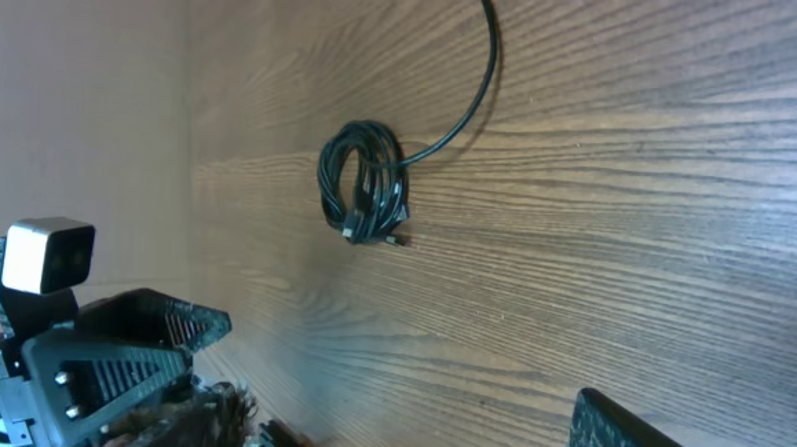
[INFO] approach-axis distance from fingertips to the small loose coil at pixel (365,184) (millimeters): 308
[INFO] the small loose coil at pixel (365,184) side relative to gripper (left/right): left
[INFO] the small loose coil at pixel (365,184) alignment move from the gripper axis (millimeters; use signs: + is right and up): [-44, -43]
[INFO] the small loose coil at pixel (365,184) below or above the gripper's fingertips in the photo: above
